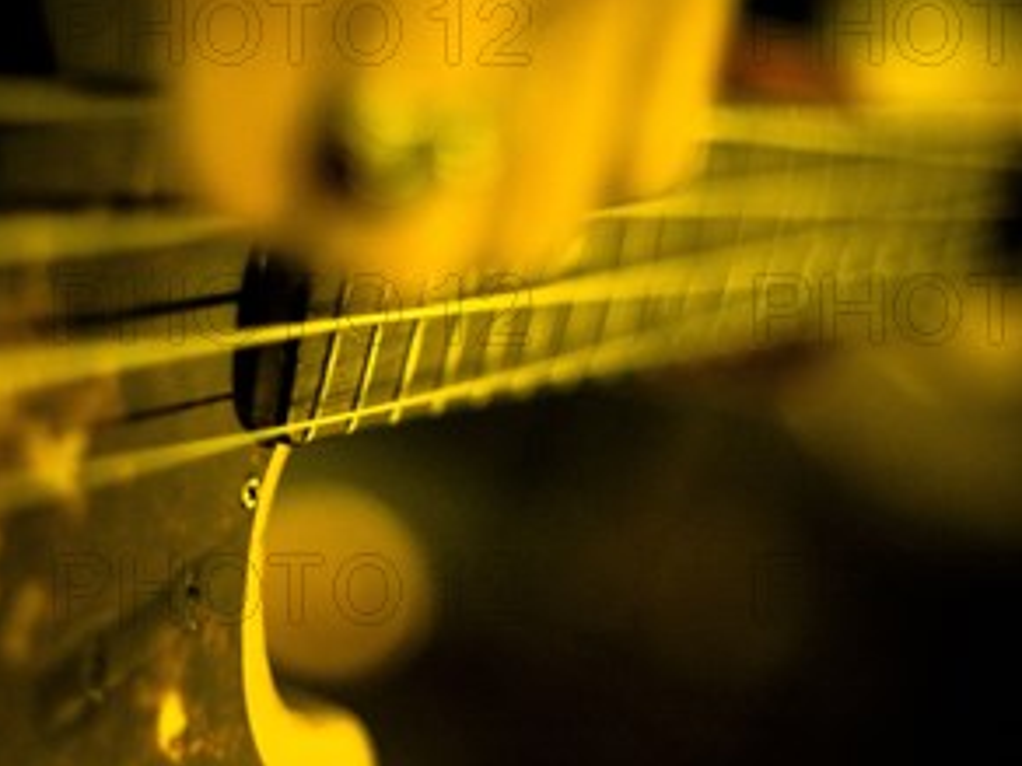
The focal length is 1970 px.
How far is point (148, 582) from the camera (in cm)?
42.8
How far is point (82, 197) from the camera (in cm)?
38.7
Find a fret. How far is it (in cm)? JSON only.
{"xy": [327, 372], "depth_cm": 44.6}
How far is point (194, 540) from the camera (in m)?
0.437
